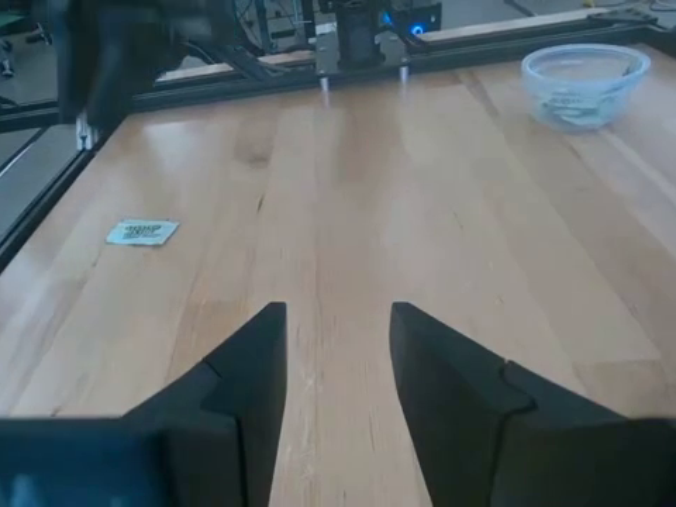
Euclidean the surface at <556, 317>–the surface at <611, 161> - 20.8 cm
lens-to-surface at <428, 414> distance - 8.8 cm
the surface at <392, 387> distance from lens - 25.5 cm
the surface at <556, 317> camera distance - 28.4 cm
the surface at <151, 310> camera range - 32.1 cm
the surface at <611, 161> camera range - 41.6 cm
